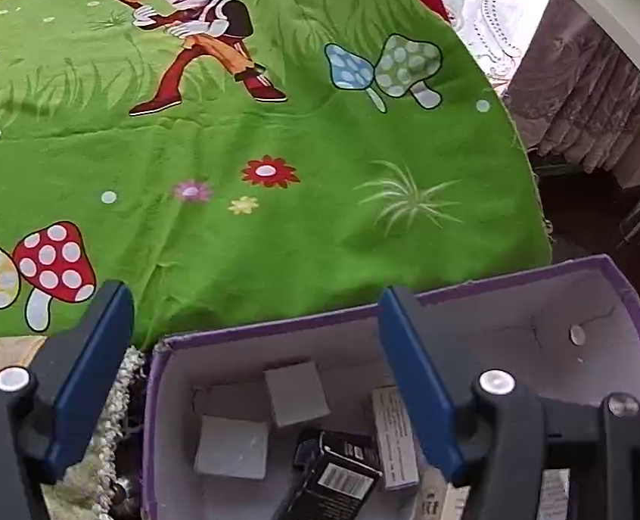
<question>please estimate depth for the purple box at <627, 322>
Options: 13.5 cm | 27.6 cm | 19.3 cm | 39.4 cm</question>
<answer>27.6 cm</answer>
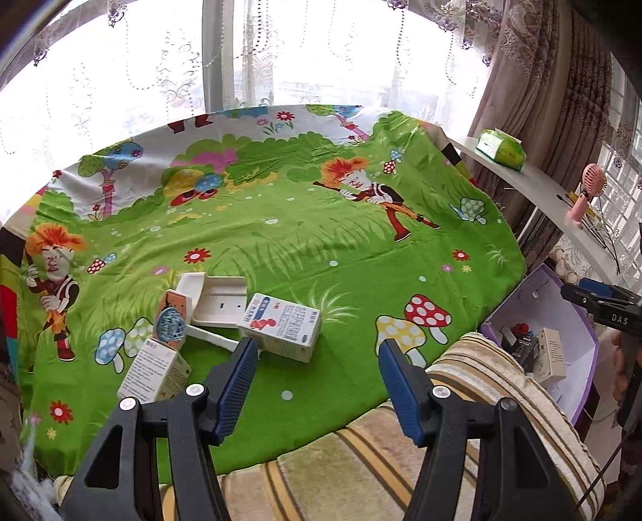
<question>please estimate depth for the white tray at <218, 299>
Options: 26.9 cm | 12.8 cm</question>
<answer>26.9 cm</answer>
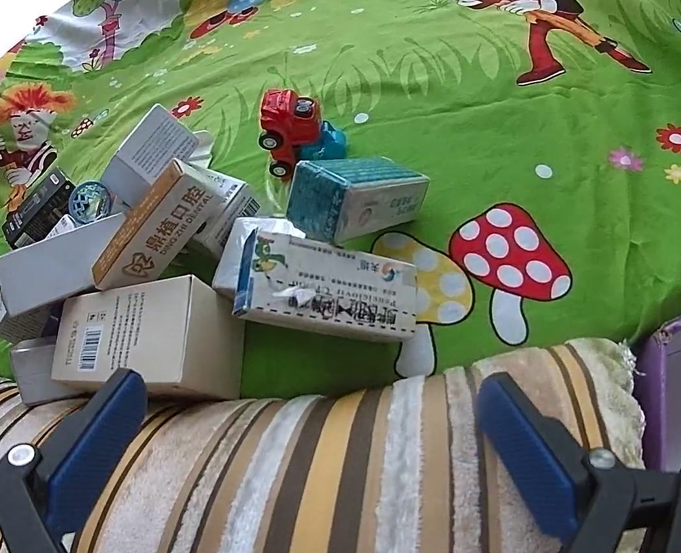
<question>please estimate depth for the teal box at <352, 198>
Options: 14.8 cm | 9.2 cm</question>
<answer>14.8 cm</answer>
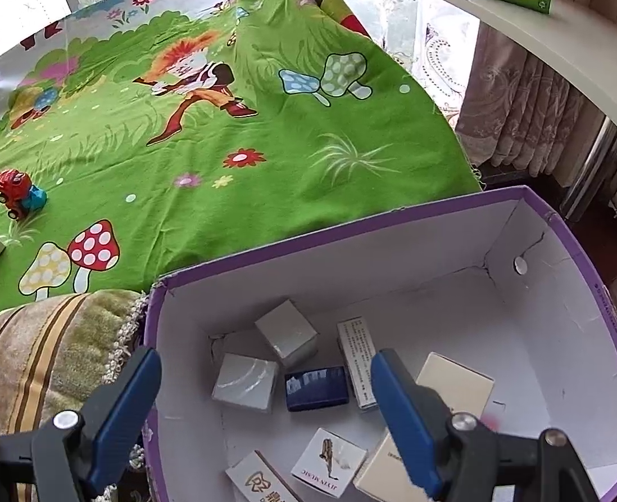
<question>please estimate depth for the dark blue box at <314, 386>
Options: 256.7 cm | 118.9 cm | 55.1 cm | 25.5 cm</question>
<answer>25.5 cm</answer>
